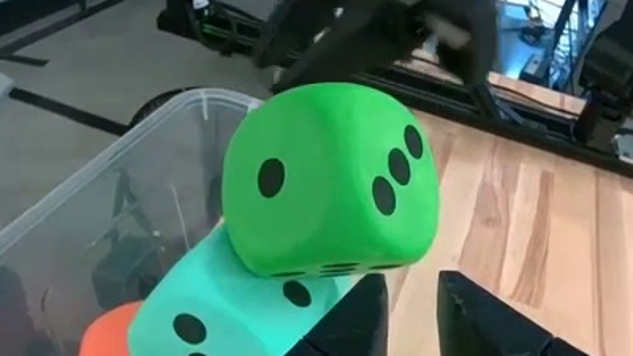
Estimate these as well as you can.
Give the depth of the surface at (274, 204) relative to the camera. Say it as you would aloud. Nine inches.
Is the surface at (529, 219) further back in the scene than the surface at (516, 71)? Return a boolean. False
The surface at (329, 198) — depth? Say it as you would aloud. Eight inches.
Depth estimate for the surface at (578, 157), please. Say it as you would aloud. Twenty-six inches.
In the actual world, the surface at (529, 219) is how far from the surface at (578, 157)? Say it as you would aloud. Six inches.
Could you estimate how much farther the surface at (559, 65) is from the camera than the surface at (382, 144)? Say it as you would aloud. Eighty-seven inches.
